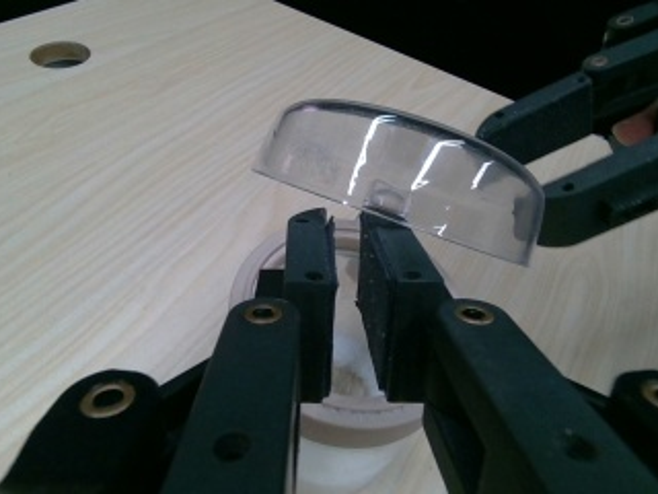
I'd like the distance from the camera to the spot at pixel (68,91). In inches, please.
13.9 in
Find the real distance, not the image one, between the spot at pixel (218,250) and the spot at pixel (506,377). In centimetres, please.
23.0 cm
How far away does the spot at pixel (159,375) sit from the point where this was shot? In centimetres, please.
21.4 cm
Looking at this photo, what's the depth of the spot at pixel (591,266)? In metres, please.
0.311 m
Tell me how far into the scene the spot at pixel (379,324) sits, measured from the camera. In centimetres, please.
8.7 cm
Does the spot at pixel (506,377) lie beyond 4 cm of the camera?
Yes
